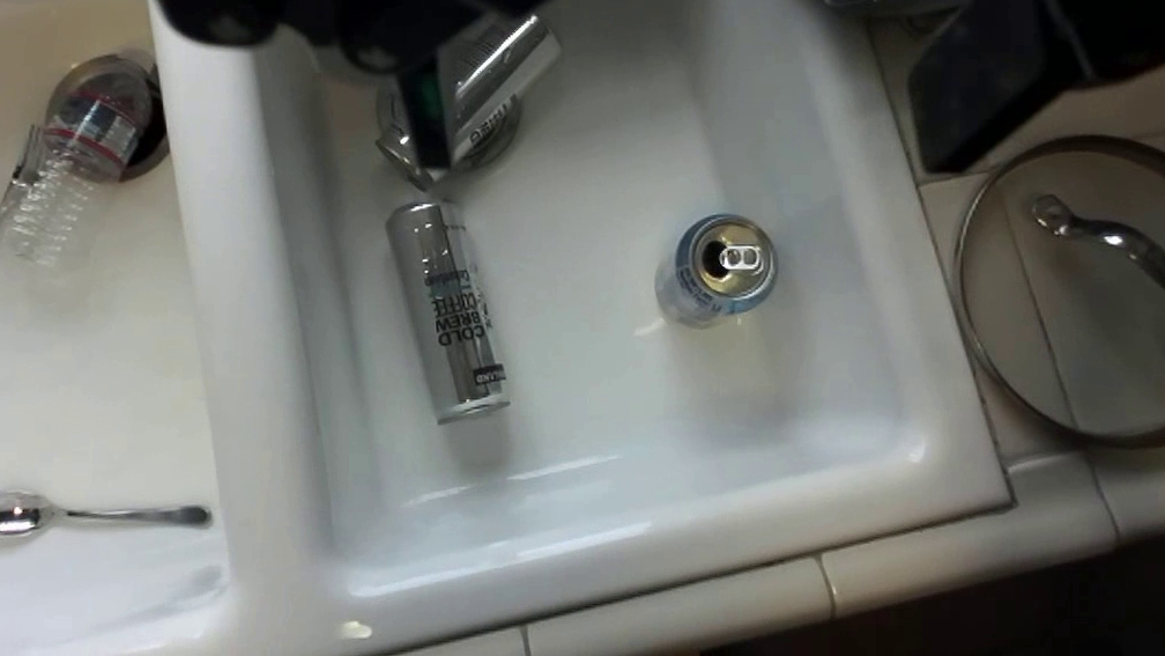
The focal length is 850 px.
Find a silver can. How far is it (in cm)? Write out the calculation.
Position in the image: (440, 287)
Edge pixels: (420, 203), (476, 414)
Size in the image = √((476 - 420)² + (414 - 203)²) = 218 px
Actual size ≈ 10.4 cm
Distance from the camera = focal length × actual size / size in the image = 850 × 10.4 / 218 = 40.6 cm
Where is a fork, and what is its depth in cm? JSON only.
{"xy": [24, 174], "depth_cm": 46.2}
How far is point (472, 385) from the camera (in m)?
0.402
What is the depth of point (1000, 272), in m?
0.389
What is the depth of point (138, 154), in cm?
46.5
